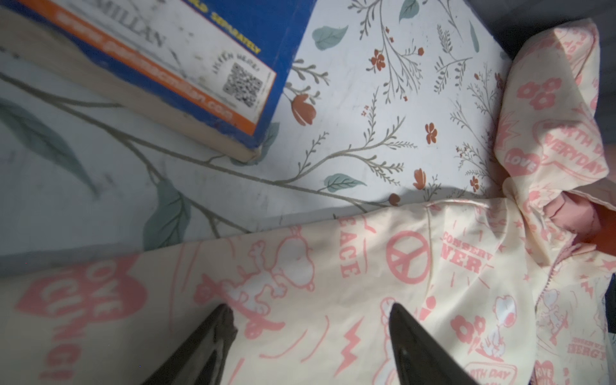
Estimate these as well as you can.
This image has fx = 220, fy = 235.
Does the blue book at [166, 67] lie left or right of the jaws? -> Left!
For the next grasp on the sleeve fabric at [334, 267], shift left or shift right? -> I'm going with right.
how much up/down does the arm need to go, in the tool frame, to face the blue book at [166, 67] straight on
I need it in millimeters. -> Shift 90 millimeters up to line up.
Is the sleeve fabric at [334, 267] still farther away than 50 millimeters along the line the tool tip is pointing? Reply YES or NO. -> NO
